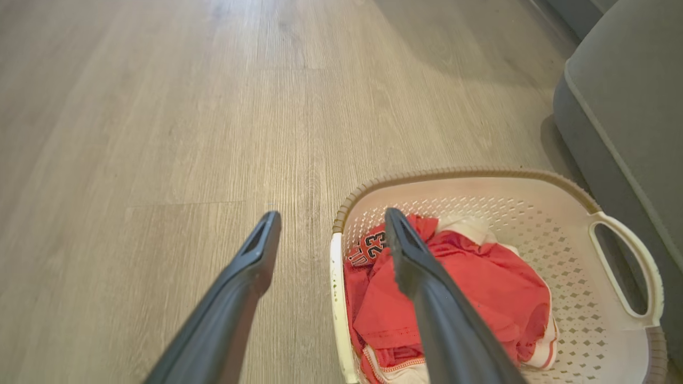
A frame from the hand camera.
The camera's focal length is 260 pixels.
(1) In this picture, how far from the camera is the laundry basket at (463, 174) (cm)? Answer in JSON.
Solution: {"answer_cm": 29.3}
(2) The spot at pixel (274, 56) or the red jersey at (480, 282), which one's closer? Answer in JSON.
Solution: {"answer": "red jersey at (480, 282)"}
(3) Checking: how far is the spot at pixel (366, 233) from the red jersey at (480, 282) (cm)? Answer in JSON.
Solution: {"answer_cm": 14.7}
(4) For this image, is the camera closer to the spot at pixel (390, 177) or not, when compared with the spot at pixel (157, 316)? Answer in JSON.
Solution: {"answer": true}
(5) The spot at pixel (274, 56) to the laundry basket at (463, 174), how far (cm)? Answer in JSON.
Solution: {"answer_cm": 50.6}
(6) Which is the more distant of the spot at pixel (574, 200) and the spot at pixel (108, 208)? Answer in JSON.
Solution: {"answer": "spot at pixel (108, 208)"}
(7) Is the spot at pixel (582, 326) in excess of 50 cm from the lens? Answer in JSON.
Solution: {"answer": false}
